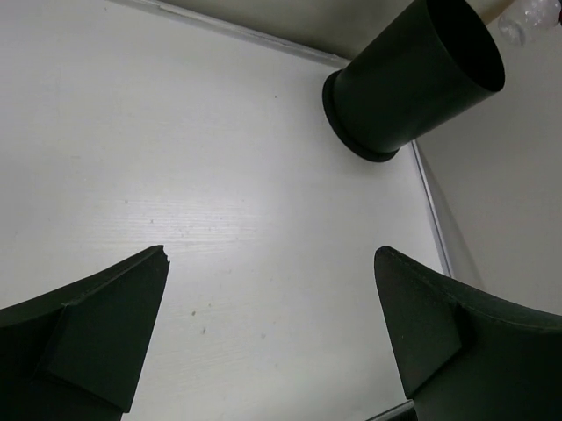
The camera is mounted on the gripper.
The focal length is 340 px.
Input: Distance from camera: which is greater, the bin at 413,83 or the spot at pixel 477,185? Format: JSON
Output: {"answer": "spot at pixel 477,185"}
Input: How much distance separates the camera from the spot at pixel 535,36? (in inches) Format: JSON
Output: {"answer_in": 28.3}
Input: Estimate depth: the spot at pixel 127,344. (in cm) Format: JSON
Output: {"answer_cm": 11.3}
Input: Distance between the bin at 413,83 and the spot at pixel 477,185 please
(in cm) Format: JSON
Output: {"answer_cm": 36.3}
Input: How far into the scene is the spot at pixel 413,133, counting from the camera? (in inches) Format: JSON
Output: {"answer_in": 26.1}
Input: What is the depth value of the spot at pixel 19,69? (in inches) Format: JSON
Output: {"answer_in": 17.0}
